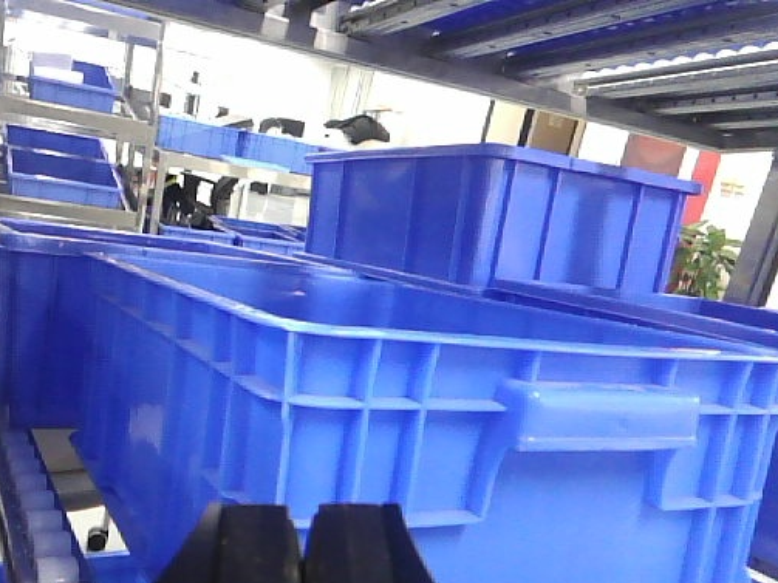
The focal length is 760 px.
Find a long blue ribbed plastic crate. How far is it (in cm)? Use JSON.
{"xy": [472, 215], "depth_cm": 87.3}
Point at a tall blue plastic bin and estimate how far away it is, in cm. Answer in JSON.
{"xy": [548, 455], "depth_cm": 35.8}
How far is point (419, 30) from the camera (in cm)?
119.2
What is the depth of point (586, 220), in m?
0.937
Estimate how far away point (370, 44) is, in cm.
118.2
